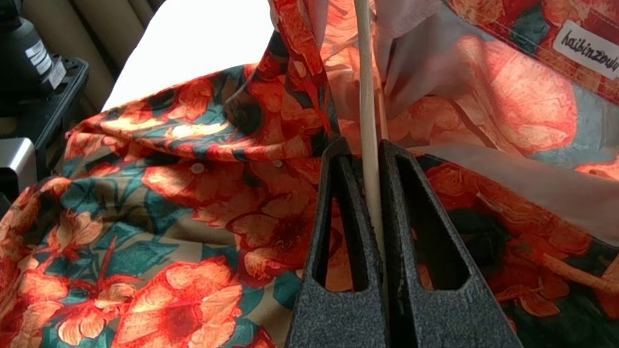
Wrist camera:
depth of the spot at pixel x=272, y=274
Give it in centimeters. 32 centimeters
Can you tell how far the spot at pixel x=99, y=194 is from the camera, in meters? 0.41 meters
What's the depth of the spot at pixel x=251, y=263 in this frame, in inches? 13 inches
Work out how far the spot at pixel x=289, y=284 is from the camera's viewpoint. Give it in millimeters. 303 millimeters
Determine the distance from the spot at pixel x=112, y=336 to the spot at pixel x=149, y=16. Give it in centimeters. 131 centimeters
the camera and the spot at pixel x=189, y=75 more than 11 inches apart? Yes
